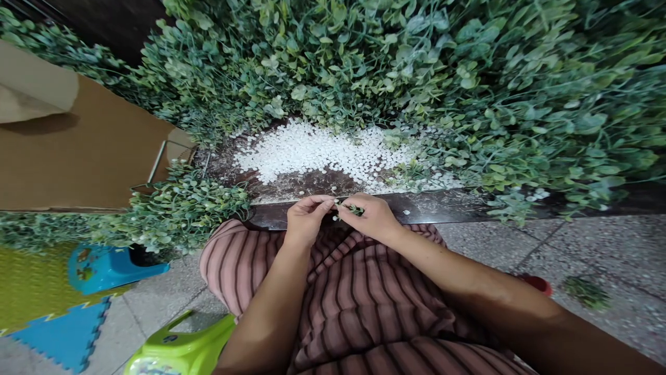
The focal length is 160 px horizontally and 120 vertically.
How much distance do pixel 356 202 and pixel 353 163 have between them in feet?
0.404

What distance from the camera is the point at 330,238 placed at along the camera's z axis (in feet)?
1.385

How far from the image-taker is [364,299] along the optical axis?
219 mm

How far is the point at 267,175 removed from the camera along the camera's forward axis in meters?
0.366

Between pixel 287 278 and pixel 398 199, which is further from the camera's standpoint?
pixel 398 199

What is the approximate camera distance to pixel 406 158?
30.1cm

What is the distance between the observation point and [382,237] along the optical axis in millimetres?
231

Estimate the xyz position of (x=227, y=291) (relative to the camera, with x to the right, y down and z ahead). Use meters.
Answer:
(-0.159, 0.216, 0.257)

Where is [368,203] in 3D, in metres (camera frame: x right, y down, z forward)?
(0.059, 0.030, 0.236)

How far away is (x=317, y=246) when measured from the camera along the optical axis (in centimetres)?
39.5

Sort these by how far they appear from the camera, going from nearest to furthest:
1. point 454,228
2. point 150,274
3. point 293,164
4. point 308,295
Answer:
point 308,295 < point 293,164 < point 454,228 < point 150,274

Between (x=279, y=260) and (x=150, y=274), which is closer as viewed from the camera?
(x=279, y=260)

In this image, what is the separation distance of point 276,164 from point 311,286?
31.7 centimetres

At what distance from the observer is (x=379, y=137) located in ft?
1.073

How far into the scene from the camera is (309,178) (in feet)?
1.130

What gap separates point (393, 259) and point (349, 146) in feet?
1.002

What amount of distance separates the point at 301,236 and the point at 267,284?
91 millimetres

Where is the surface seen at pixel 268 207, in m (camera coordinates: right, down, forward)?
(-0.126, 0.056, 0.349)

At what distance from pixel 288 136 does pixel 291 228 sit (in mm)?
274

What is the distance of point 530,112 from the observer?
175 mm

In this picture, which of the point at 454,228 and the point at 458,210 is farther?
the point at 454,228

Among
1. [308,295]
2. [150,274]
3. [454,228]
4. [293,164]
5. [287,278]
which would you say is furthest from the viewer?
[150,274]

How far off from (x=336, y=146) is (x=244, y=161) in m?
0.228
